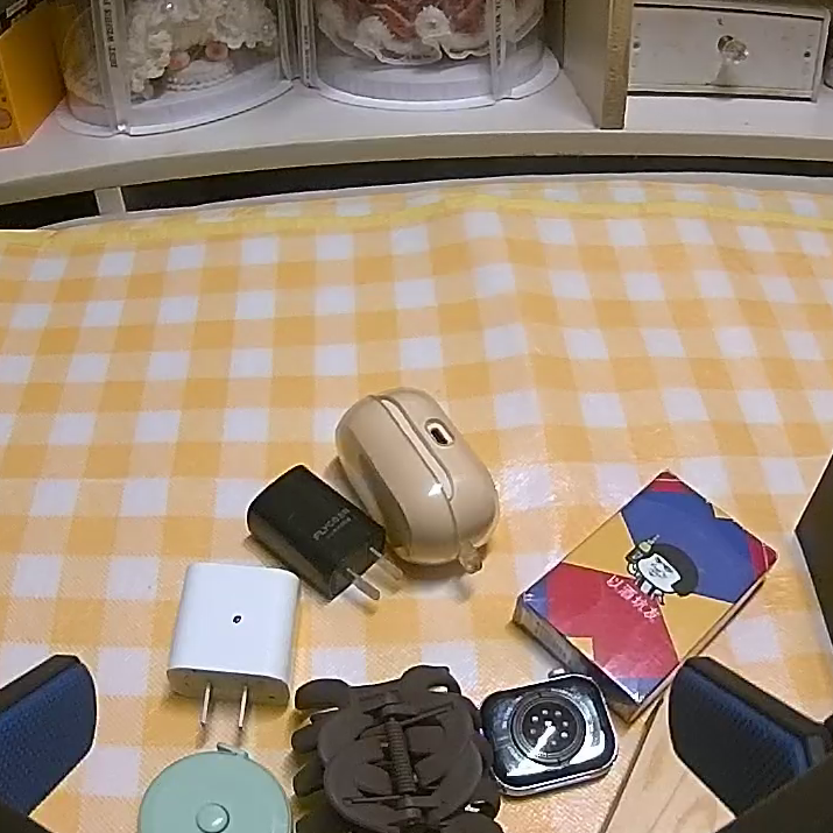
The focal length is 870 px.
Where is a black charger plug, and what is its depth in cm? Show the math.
Pixel: (315, 533)
Edges: (261, 493), (379, 580)
Size in the image = √((379 - 261)² + (580 - 493)²) = 147 px
Actual size ≈ 5.7 cm
Depth = focal length · actual size / size in the image = 870 · 5.7 / 147 = 33.7 cm
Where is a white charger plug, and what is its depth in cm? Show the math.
Pixel: (234, 630)
Edges: (172, 644), (293, 653)
Size in the image = √((293 - 172)² + (653 - 644)²) = 121 px
Actual size ≈ 4.2 cm
Depth = focal length · actual size / size in the image = 870 · 4.2 / 121 = 30.2 cm
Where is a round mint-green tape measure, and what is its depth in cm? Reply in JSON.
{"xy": [214, 824], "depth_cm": 25.6}
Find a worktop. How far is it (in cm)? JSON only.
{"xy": [501, 311], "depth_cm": 41.2}
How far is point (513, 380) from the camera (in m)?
0.389
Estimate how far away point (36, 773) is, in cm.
11.8
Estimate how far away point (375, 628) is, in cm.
31.9
